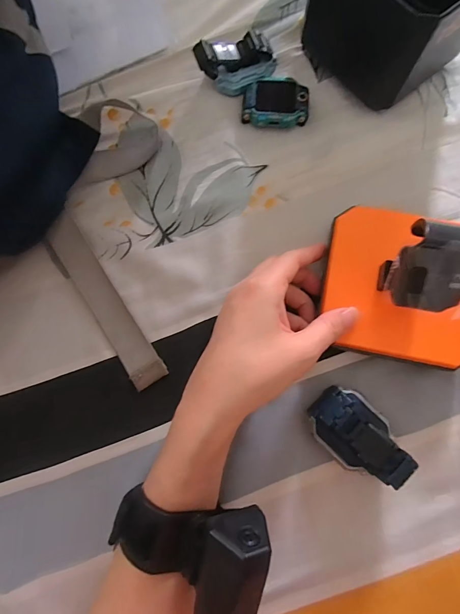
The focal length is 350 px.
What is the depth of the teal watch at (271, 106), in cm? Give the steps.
Opposite edges: (242, 103), (309, 103)
Real size ≈ 5.5 cm
Apparent size = 309 - 242 = 67 px
Depth = focal length × real size / apparent size = 350 × 5.5 / 67 = 28.7 cm
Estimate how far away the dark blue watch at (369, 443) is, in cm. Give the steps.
Opposite edges: (318, 396), (405, 483)
Real size ≈ 8.0 cm
Apparent size = √((405 - 318)² + (483 - 396)²) = 123 px
Depth = focal length × real size / apparent size = 350 × 8.0 / 123 = 22.8 cm
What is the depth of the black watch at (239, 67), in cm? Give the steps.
Opposite edges: (203, 73), (268, 40)
Real size ≈ 6.0 cm
Apparent size = √((268 - 203)² + (73 - 40)²) = 73 px
Depth = focal length × real size / apparent size = 350 × 6.0 / 73 = 28.8 cm
